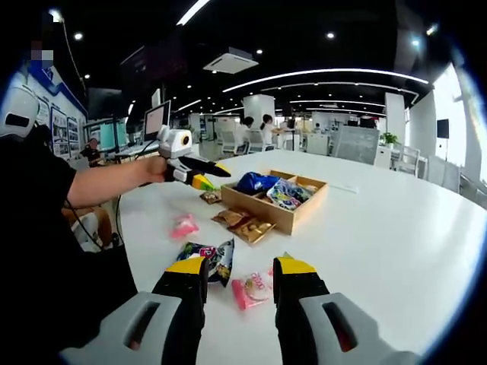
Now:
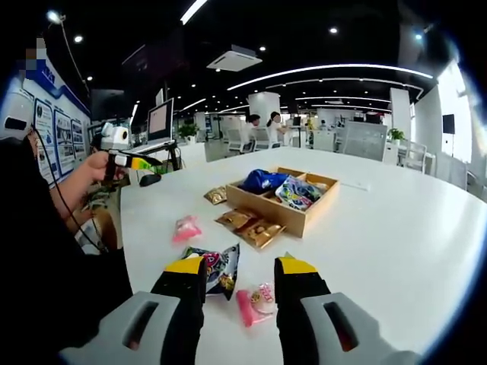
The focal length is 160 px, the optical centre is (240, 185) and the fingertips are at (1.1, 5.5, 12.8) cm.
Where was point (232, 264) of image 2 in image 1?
[227, 256]
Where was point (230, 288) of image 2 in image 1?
[226, 277]
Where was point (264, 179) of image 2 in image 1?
[256, 181]
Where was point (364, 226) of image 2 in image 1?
[351, 225]
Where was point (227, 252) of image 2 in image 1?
[222, 246]
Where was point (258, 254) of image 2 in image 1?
[250, 248]
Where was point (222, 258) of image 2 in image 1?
[218, 251]
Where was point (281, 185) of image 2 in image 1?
[273, 187]
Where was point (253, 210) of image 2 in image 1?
[246, 209]
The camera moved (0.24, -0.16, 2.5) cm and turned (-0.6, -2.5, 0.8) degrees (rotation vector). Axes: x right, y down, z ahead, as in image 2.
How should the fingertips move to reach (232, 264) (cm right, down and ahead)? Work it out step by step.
Match in image 1: (227, 256)
Lens distortion: too large to triangulate
Estimated depth ≈ 16.9 cm
Right of the camera ≈ -1.0 cm
Down from the camera ≈ 9.1 cm
Offset = (right, down, depth) - fingertips = (-1.0, 9.1, 16.9) - (1.1, 5.5, 12.8) = (-2.1, 3.6, 4.1) cm
Between the fingers? no
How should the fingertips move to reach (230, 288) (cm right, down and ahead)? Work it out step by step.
Match in image 1: (226, 277)
Lens distortion: too large to triangulate
Estimated depth ≈ 13.6 cm
Right of the camera ≈ -1.1 cm
Down from the camera ≈ 10.3 cm
Offset = (right, down, depth) - fingertips = (-1.1, 10.3, 13.6) - (1.1, 5.5, 12.8) = (-2.2, 4.8, 0.8) cm
Between the fingers? no
